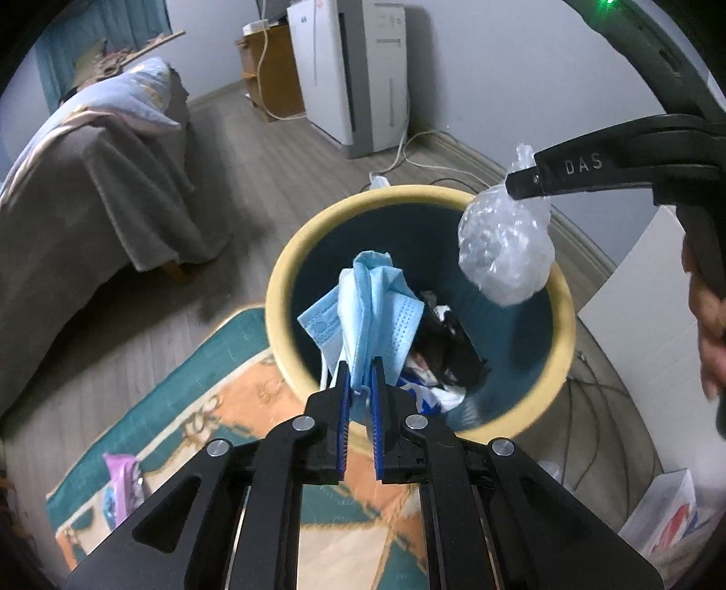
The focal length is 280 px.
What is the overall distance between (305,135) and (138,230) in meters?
0.82

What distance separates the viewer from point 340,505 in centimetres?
15.0

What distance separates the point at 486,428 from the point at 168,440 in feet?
0.82

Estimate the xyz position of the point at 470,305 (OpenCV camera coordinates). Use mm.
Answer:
(144, 8, 358)

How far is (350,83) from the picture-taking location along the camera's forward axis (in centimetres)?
60.5

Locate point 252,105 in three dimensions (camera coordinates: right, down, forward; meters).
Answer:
(-0.725, -1.258, 1.385)

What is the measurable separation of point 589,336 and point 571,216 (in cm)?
28.2

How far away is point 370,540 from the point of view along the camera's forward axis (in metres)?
0.13

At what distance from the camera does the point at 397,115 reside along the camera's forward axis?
75.0 centimetres

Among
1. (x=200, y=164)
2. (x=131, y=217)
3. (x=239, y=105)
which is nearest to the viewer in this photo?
(x=131, y=217)

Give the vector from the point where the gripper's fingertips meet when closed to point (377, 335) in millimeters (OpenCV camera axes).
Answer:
(7, -18, 0)

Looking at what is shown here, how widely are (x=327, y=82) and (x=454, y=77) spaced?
37.1cm

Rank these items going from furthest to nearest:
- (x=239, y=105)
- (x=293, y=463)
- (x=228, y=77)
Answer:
(x=228, y=77), (x=239, y=105), (x=293, y=463)

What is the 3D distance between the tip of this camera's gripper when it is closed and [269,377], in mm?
107

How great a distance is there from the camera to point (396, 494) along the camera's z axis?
15.5cm

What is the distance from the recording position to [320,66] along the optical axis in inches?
24.25

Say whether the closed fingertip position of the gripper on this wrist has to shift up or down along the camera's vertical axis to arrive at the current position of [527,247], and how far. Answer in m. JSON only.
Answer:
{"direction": "up", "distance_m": 0.065}

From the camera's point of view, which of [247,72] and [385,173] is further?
[247,72]

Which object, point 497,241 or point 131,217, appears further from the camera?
point 131,217

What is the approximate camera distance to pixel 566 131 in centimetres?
39.8

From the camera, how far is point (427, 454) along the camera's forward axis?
6.5cm

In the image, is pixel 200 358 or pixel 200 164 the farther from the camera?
pixel 200 164

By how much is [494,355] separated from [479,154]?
0.62 metres

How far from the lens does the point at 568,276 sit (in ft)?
1.71

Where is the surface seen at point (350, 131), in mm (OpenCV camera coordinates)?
(-40, -509, 737)

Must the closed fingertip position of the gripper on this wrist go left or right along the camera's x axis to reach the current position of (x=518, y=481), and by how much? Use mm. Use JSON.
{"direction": "right", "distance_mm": 39}

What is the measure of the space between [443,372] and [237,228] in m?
0.61
